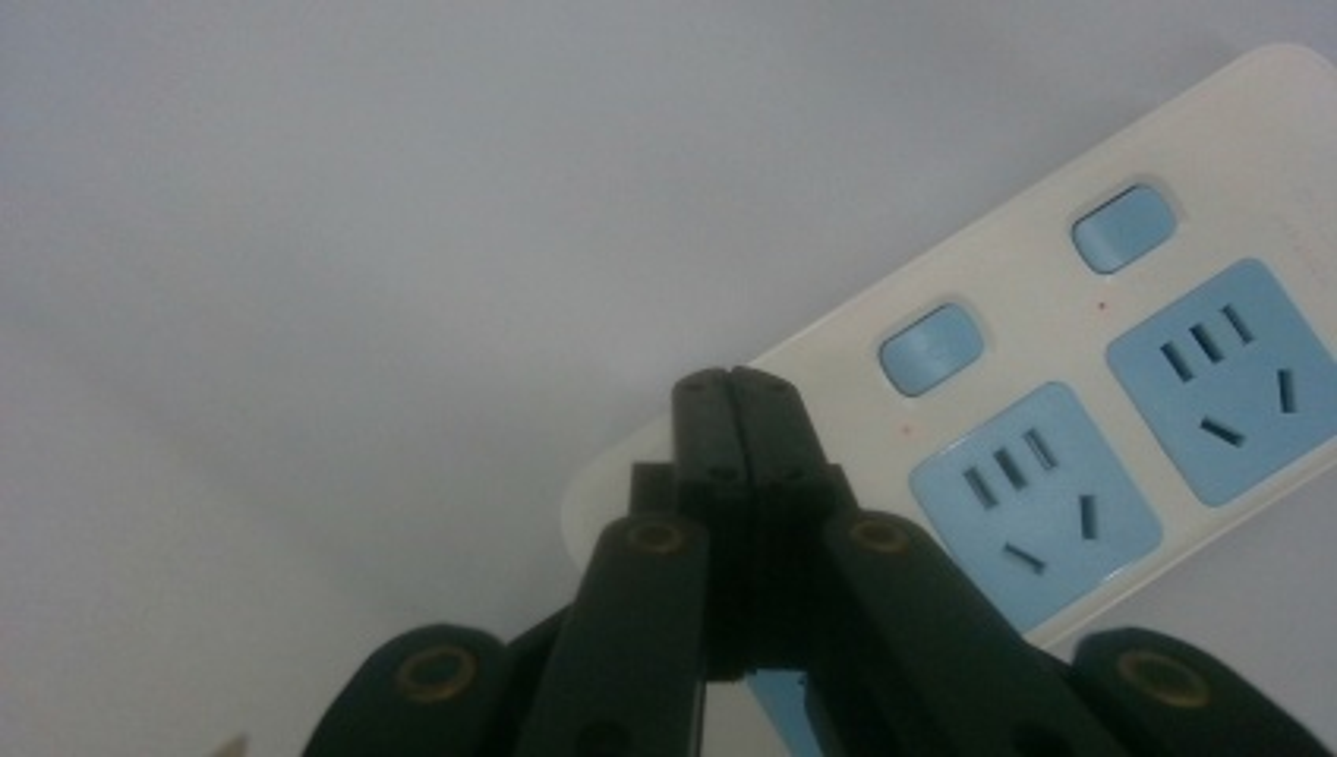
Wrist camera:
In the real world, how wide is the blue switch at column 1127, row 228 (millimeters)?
Maybe 12 millimeters.

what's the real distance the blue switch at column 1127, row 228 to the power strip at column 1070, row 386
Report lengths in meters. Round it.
Approximately 0.03 meters.

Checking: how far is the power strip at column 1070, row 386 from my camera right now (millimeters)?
Maybe 123 millimeters.

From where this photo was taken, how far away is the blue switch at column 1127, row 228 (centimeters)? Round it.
Looks like 12 centimeters.

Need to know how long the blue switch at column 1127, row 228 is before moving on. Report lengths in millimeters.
Estimated 18 millimeters.

